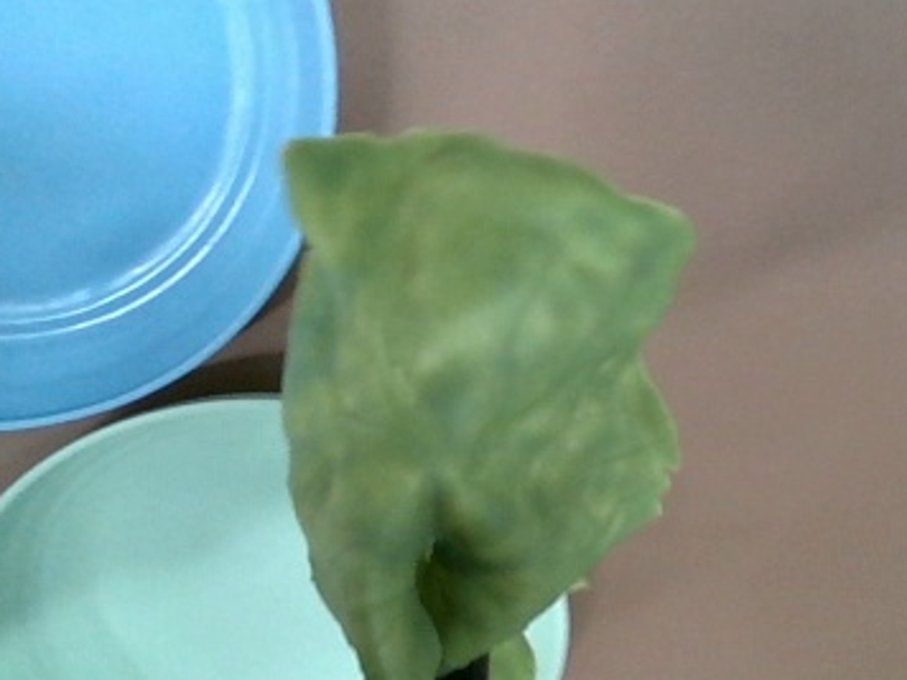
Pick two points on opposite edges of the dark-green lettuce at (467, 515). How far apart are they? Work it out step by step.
True size ≈ 4.7 cm
Edge pixels: (297, 514), (649, 518)
Size in pixels = √((649 − 297)² + (518 − 514)²) = 352 px
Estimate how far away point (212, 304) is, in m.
0.27
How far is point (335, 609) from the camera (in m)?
0.12
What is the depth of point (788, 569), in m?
0.37
